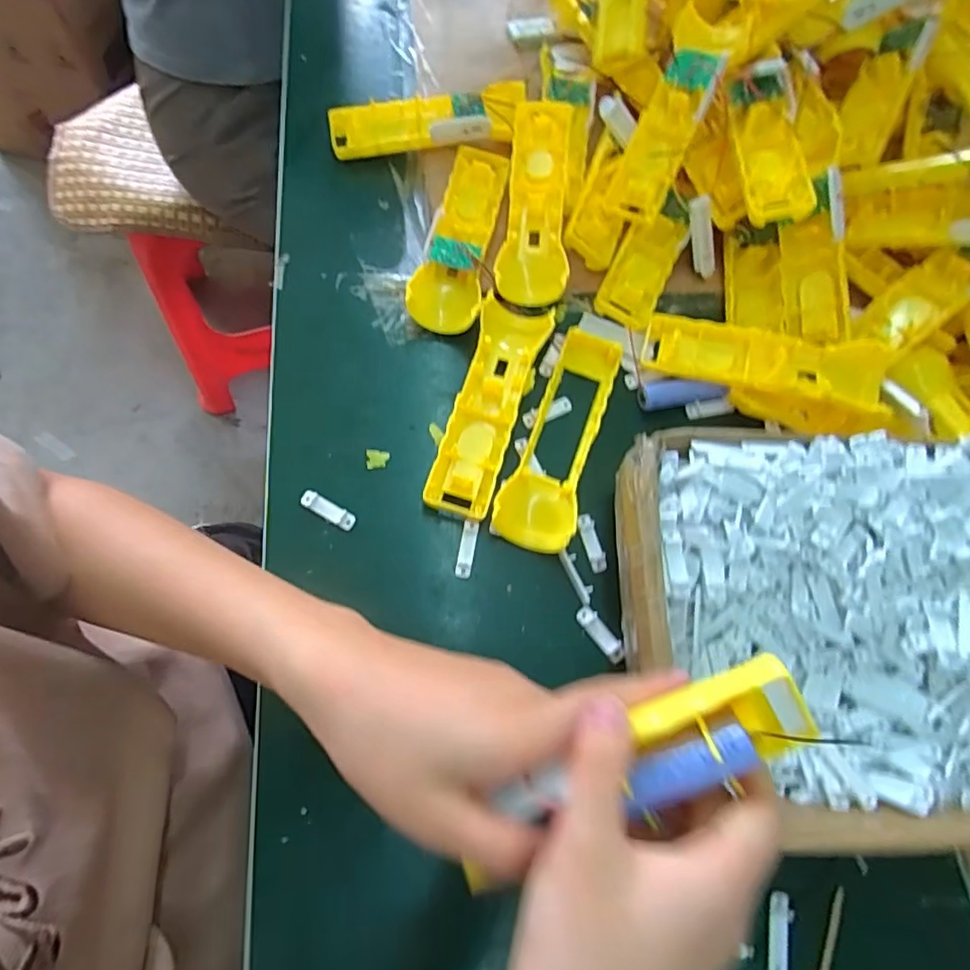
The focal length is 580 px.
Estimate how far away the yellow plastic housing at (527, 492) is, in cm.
39.2
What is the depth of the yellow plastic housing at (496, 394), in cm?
40.0
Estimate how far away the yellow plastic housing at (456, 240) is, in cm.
44.1
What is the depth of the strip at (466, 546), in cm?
37.2
